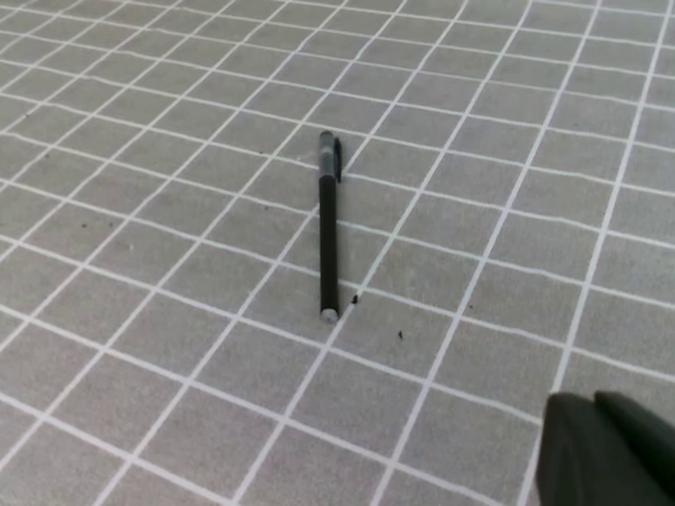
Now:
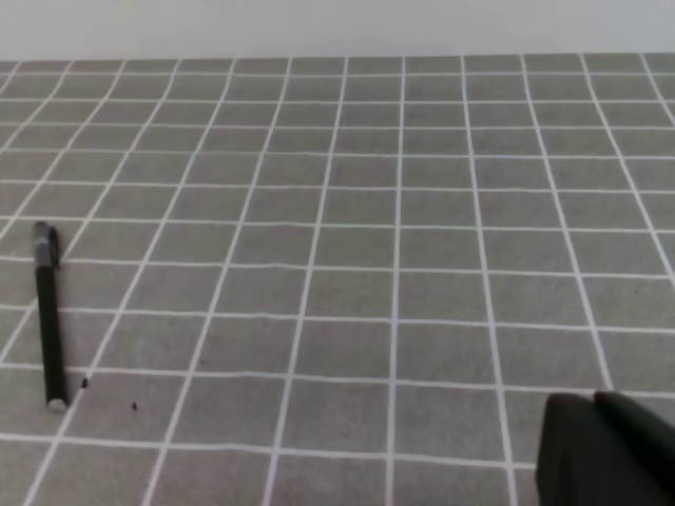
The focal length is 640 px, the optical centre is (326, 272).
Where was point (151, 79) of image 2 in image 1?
out of view
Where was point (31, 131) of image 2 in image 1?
[322, 37]
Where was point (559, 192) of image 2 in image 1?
out of view
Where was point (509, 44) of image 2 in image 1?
out of view
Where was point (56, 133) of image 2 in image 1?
[346, 43]
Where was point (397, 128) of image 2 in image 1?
out of view
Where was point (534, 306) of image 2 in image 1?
out of view
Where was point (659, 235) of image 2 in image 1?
out of view
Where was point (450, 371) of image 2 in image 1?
out of view
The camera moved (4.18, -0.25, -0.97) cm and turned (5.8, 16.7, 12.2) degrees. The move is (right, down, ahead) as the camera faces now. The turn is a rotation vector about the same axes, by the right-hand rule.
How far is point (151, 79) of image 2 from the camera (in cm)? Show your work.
In image 1: out of view, so can't triangulate
Estimated depth: about 48.6 cm
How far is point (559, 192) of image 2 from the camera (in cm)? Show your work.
In image 1: out of view, so can't triangulate
Estimated depth: about 37.6 cm
